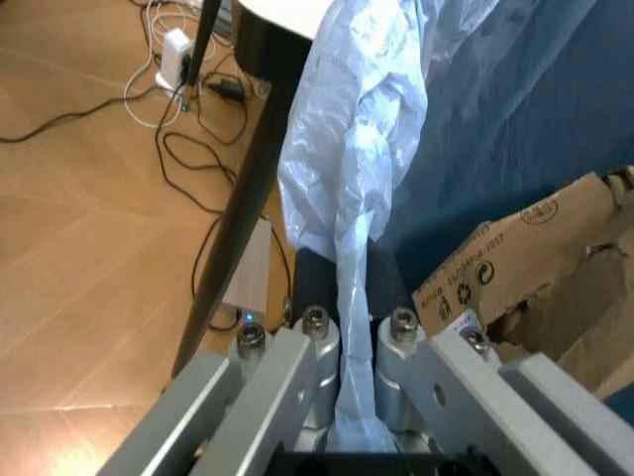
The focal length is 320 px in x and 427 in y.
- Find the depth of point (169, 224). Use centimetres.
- 95.9 centimetres.
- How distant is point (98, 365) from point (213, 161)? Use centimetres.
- About 60.0 centimetres, straight-line.
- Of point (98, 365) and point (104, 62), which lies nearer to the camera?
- Point (98, 365), by the look of it.
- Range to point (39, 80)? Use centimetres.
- I'd estimate 96.3 centimetres.
